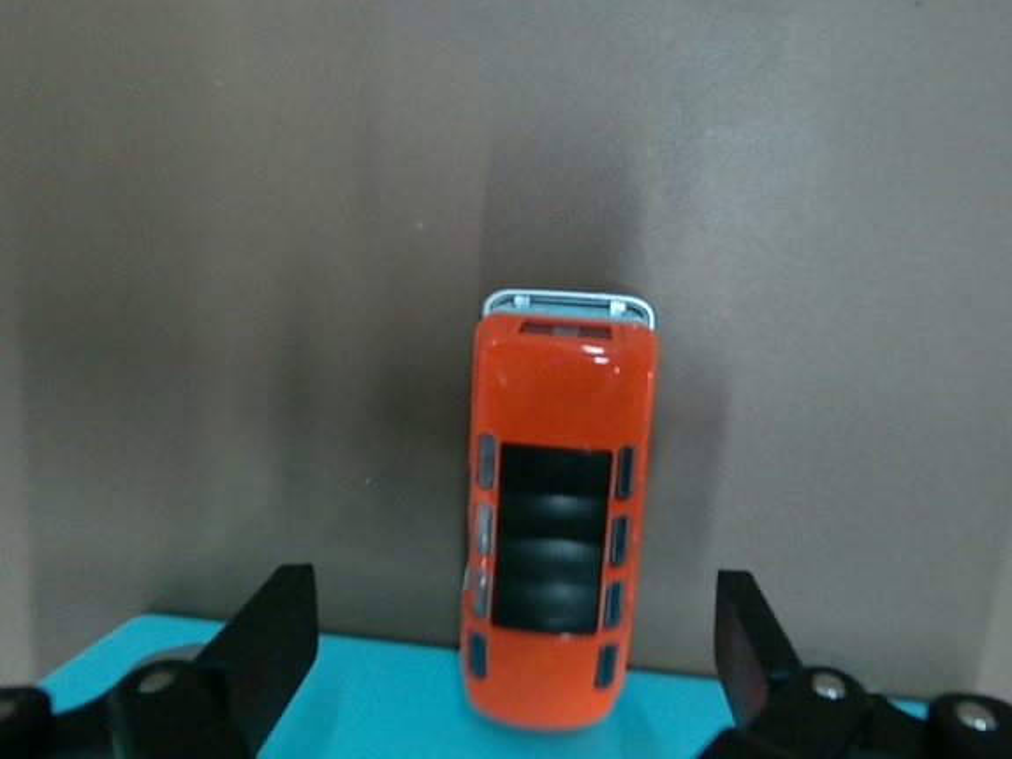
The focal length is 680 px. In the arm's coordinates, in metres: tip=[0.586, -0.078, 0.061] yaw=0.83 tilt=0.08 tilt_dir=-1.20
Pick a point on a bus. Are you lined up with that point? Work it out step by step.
Bus: pixel (555, 515)
Going straight down, the gripper lands at: (526, 564)
Gap right in the image ≈ 0.008 m
Gap up in the image ≈ 0.014 m
Image right, in the arm's axes = (cos(yaw), sin(yaw)) = (cos(0.83), sin(0.83)) = (0.675, 0.738)
Image up, in the arm's axes = (-sin(yaw), cos(yaw)) = (-0.738, 0.675)
Move = gap right * image right + gap up * image up = 0.008 * (0.675, 0.738) + 0.014 * (-0.738, 0.675) = (-0.005, 0.015) m
New position = tip + move = (0.586, -0.078) + (-0.005, 0.015) = (0.581, -0.063) m
Distance to move = sqrt((-0.005)^2 + 0.015^2) = 0.016 m
Lined up (within 0.02 m)? 0.016 < 0.02, so yes
